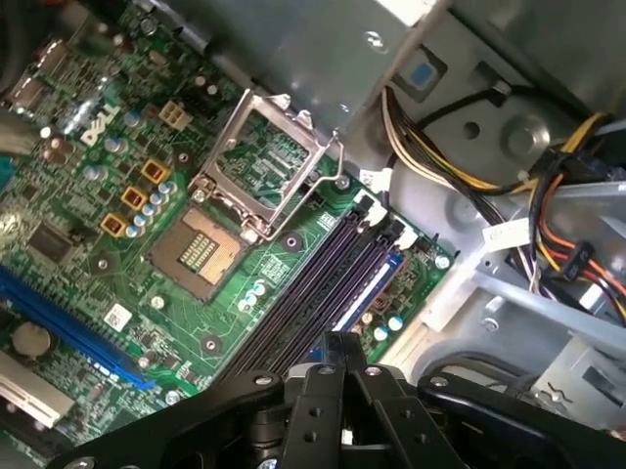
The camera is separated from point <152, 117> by 20.2 cm.
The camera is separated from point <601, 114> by 18.8 cm.
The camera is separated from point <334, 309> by 21.3 cm.
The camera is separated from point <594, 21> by 16.3 cm.
